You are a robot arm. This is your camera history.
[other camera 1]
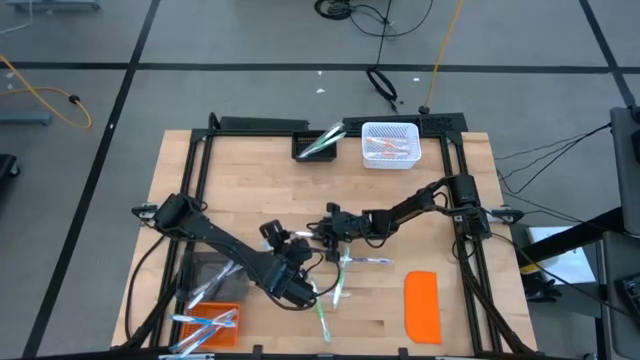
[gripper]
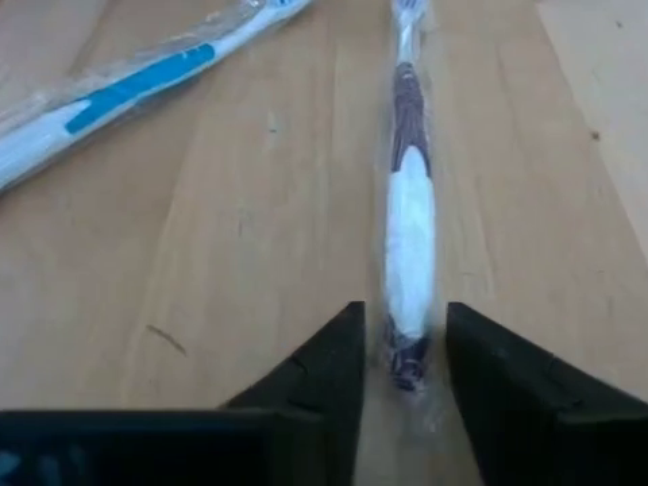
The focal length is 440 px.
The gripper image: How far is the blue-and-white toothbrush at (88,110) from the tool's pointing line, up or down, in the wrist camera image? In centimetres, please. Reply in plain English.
The gripper's vertical error to the blue-and-white toothbrush at (88,110), expressed in its own frame, is 4.8cm up.
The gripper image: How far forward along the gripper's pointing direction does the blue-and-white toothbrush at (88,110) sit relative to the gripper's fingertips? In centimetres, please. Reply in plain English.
The approach depth from the fingertips to the blue-and-white toothbrush at (88,110) is about 4.7cm.
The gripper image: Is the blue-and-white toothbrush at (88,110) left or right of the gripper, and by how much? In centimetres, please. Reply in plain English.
Taken left-right from the claw, the blue-and-white toothbrush at (88,110) is located 9.8cm left.
